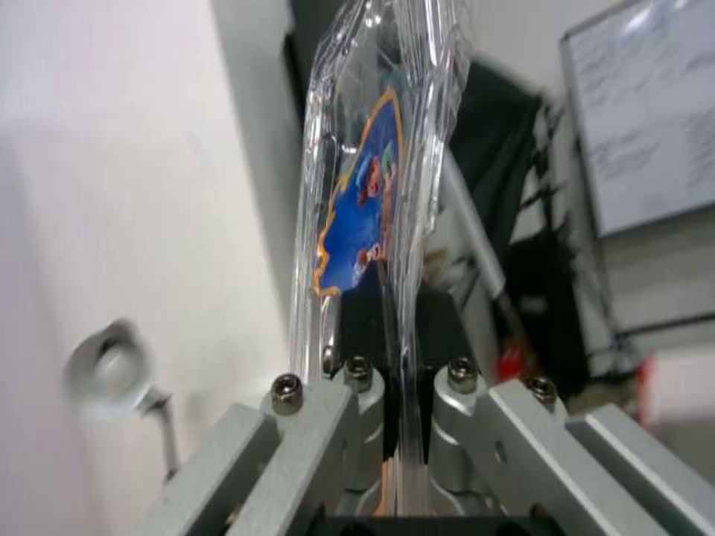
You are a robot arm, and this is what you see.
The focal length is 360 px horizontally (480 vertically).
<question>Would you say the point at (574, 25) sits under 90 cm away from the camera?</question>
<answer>no</answer>
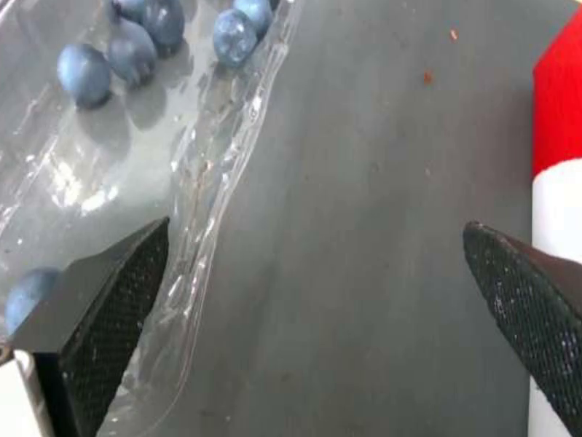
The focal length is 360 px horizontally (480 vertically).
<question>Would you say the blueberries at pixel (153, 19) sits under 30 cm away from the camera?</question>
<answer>yes</answer>
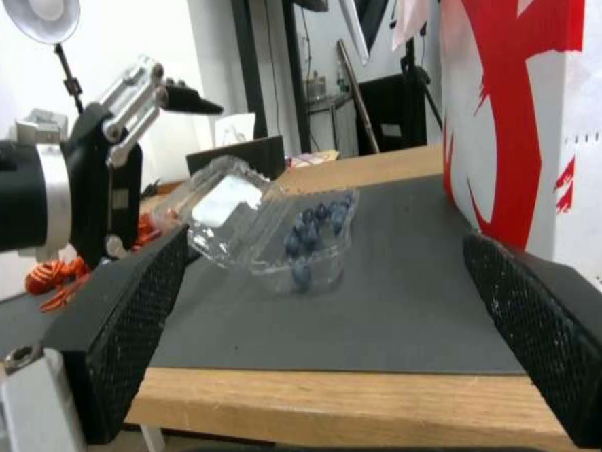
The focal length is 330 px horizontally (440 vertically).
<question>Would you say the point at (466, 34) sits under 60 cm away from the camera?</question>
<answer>yes</answer>
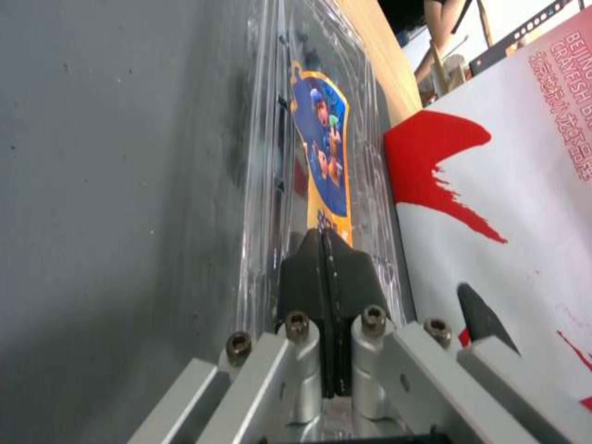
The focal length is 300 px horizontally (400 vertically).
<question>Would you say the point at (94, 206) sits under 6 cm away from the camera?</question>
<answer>no</answer>
